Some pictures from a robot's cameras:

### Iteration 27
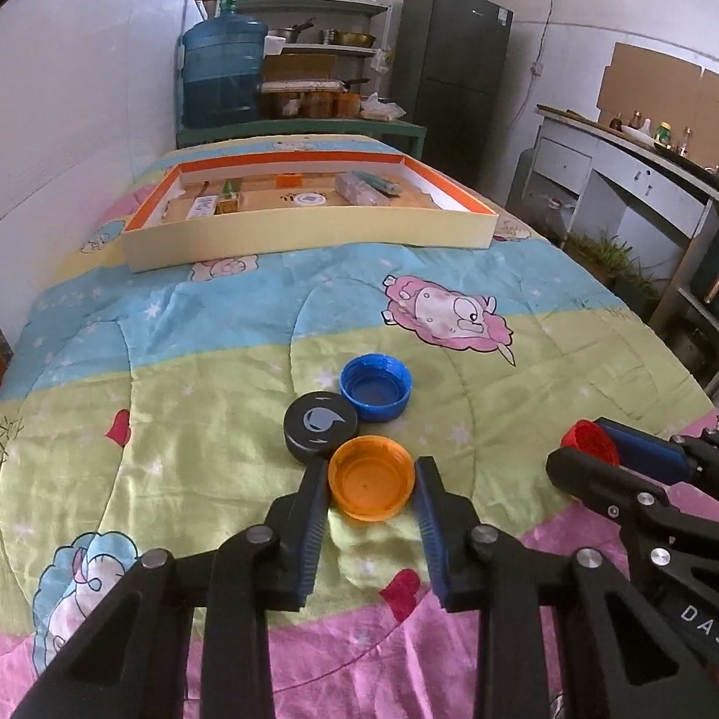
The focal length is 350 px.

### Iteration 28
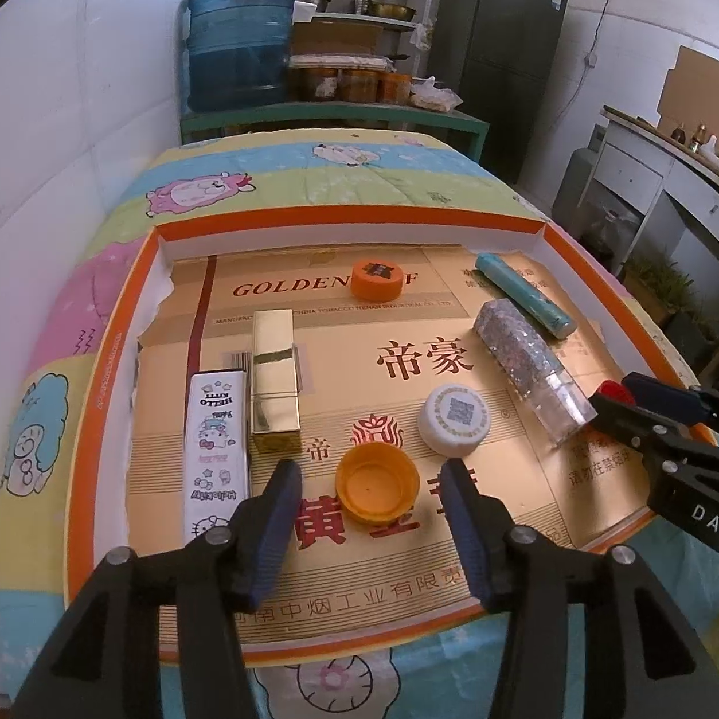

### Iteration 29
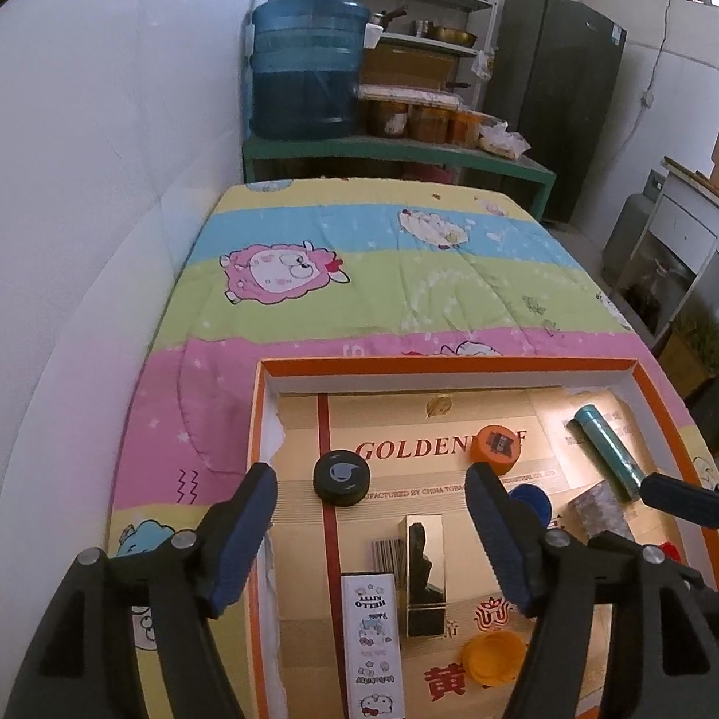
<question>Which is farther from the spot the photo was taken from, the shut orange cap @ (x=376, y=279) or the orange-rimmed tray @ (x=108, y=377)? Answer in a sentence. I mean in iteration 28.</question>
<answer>The shut orange cap is the more distant one.</answer>
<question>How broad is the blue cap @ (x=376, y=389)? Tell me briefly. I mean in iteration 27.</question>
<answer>Just about 31 mm.</answer>
